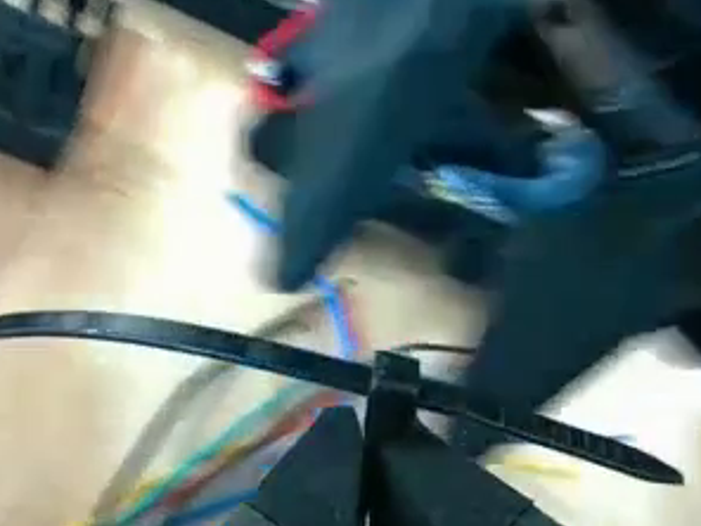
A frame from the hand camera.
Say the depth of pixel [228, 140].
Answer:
The depth is 34.6 cm.
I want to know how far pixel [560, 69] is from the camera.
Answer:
About 15.2 cm.
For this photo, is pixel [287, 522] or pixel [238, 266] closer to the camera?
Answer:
That's pixel [287, 522].
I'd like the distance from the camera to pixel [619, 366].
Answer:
I'd estimate 35.4 cm.
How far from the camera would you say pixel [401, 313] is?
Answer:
The camera is 29.8 cm from pixel [401, 313].
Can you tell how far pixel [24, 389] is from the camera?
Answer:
18.1 cm or so.
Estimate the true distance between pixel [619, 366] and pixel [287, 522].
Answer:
It comes to 31.3 cm.
